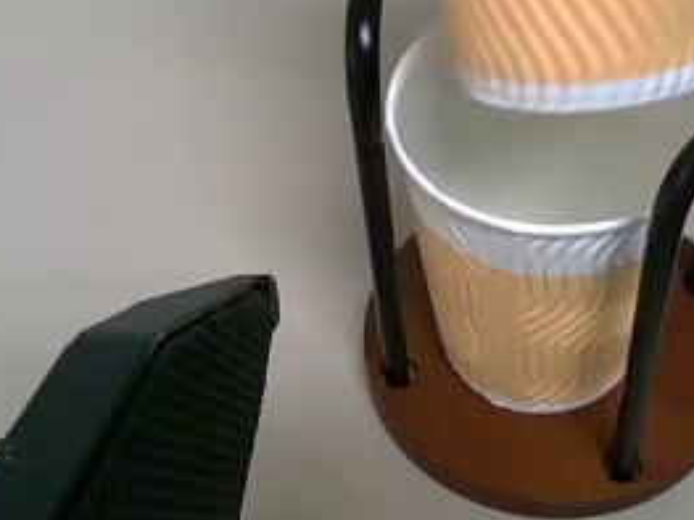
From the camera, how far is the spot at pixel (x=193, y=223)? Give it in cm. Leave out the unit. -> 32.3
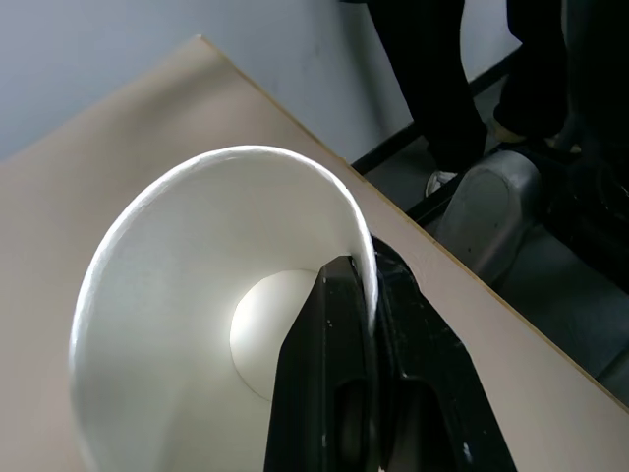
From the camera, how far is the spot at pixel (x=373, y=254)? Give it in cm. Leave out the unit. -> 7.6
